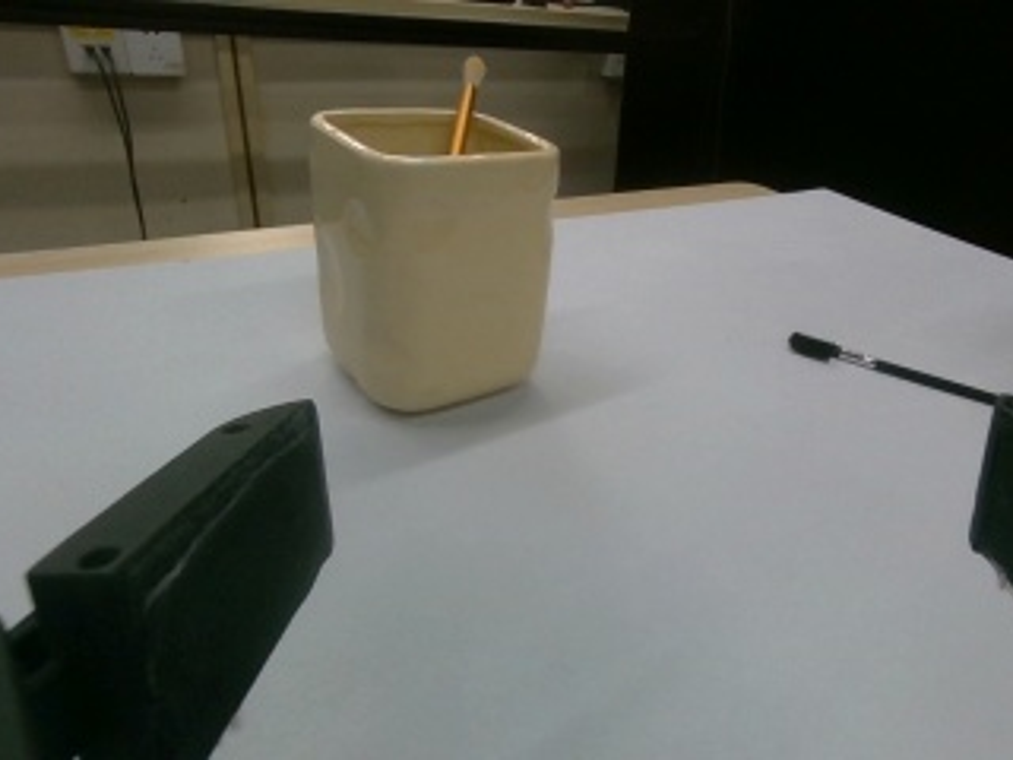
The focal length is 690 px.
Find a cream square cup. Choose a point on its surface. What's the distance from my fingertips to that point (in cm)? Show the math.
Where the fingertips would meet: pixel (642, 425), depth ≈ 11.4 cm
Cream square cup: pixel (432, 220), depth ≈ 24.6 cm
Ahead = object depth - fingertip depth = 24.6 - 11.4 = 13.2 cm
Right of the fingertips ≈ -6.4 cm
Down from the fingertips ≈ -6.5 cm
Distance = √(ahead² + right² + down²) = √(13.2² + (-6.4)² + (-6.5)²) = 16.0 cm
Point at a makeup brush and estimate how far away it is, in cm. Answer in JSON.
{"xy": [473, 71], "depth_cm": 31.2}
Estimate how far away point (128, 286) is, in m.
0.364
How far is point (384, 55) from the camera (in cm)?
146.8
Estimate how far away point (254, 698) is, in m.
0.181
